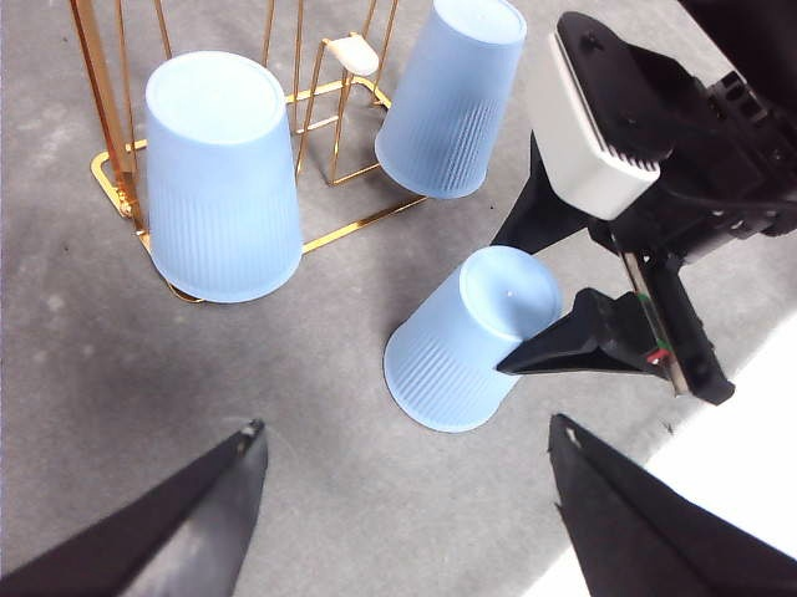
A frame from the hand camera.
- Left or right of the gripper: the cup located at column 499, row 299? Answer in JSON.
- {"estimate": "right"}
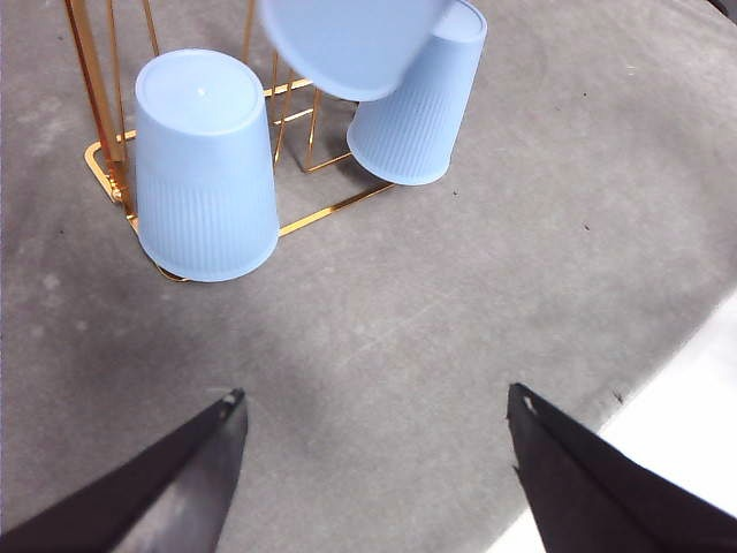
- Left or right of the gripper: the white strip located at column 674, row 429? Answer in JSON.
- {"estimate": "right"}
